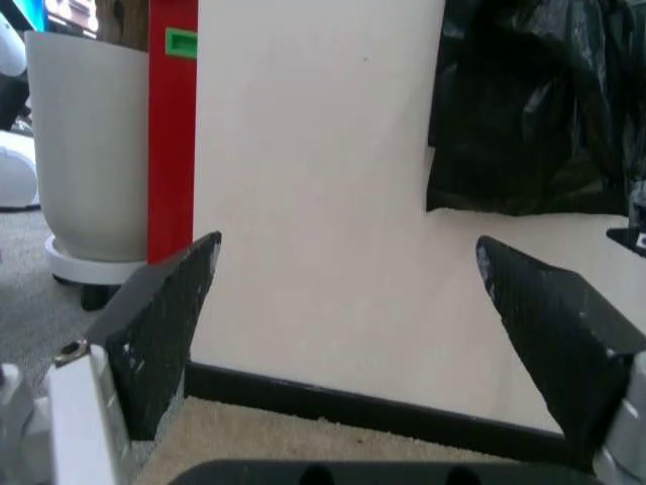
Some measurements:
Operator: What's the depth of the spot at pixel (377, 24) in this frame? Answer in a sentence.
Robot: The z-distance from the camera to the spot at pixel (377, 24) is 0.475 m.
Operator: What's the depth of the spot at pixel (83, 316) in this frame? Answer in a sentence.
Robot: The z-distance from the camera to the spot at pixel (83, 316) is 0.761 m.
Operator: What's the depth of the spot at pixel (449, 391) in this frame? Answer in a sentence.
Robot: The z-distance from the camera to the spot at pixel (449, 391) is 0.559 m.
Operator: What's the depth of the spot at pixel (306, 330) in this frame? Answer in a sentence.
Robot: The z-distance from the camera to the spot at pixel (306, 330) is 0.563 m.
Operator: What's the depth of the spot at pixel (347, 244) in this frame? Answer in a sentence.
Robot: The z-distance from the camera to the spot at pixel (347, 244) is 0.531 m.
